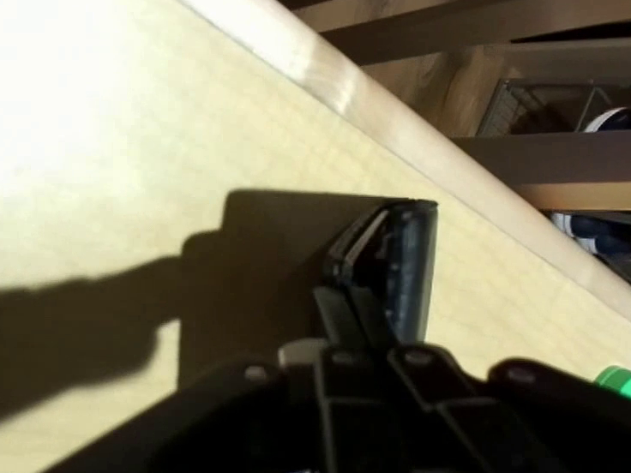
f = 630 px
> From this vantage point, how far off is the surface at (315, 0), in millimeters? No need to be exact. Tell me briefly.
Close to 363 millimetres.
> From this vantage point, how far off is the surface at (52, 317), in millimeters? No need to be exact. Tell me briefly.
Close to 185 millimetres.
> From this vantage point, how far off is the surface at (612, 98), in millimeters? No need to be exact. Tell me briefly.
Close to 1474 millimetres.
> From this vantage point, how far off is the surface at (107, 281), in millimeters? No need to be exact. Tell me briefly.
Close to 195 millimetres.
